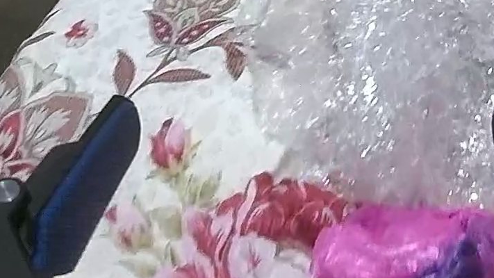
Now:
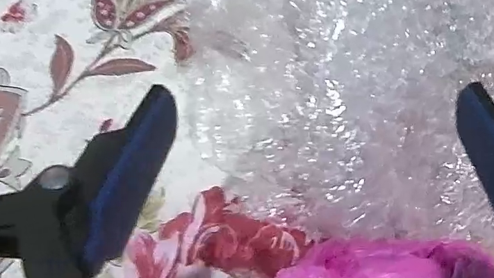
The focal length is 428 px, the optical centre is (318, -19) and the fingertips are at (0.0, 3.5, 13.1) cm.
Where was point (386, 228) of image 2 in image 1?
[411, 196]
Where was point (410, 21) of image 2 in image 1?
[428, 26]
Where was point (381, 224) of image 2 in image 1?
[407, 194]
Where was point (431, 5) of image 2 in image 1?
[445, 14]
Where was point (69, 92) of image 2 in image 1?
[132, 97]
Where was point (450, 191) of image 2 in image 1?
[465, 166]
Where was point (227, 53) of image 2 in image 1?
[273, 62]
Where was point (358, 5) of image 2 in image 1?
[385, 13]
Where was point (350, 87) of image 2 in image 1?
[380, 76]
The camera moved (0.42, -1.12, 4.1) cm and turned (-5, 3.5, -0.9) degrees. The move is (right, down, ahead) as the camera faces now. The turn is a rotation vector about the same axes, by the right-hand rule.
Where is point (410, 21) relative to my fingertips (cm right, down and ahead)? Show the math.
Match in image 1: (428, 26)
Lens distortion: small
With the camera's turn undone = (428, 26) rotated by (5, -3.5, 0.9) degrees = (400, -10)
Shift in y = -10 − 21 = -31 px
Pixels from centre = -10 − (-19) = 9 px
Depth = (focal length × move down − pixels from centre × move ahead) ÷ shift = (428 × (-1.12) − 9 × 4.1) ÷ (-31) = (-479.36 − 36.9) ÷ (-31) = -516.26 ÷ (-31) = 16.7 cm
Right of the camera = (x − centre x) × depth ÷ focal length = (410 − 318) × 16.7 ÷ 428 = 3.6 cm
Down from the camera = (y − centre y) × depth ÷ focal length = (21 − (-19)) × 16.7 ÷ 428 = 1.6 cm
From the fingertips = (right, down, depth) − fingertips = (3.6, 1.6, 16.7) − (0.0, 3.5, 13.1) = (3.6, -1.9, 3.6) cm
Between the fingers? no
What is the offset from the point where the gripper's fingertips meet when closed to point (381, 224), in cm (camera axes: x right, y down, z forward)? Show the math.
Match in image 1: (407, 194)
Lens distortion: too large to triangulate
Estimated depth ≈ 13.6 cm
Right of the camera ≈ 2.3 cm
Down from the camera ≈ 8.8 cm
From the fingertips = (right, down, depth) − fingertips = (2.3, 8.8, 13.6) − (0.0, 3.5, 13.1) = (2.3, 5.3, 0.5) cm
Between the fingers? no
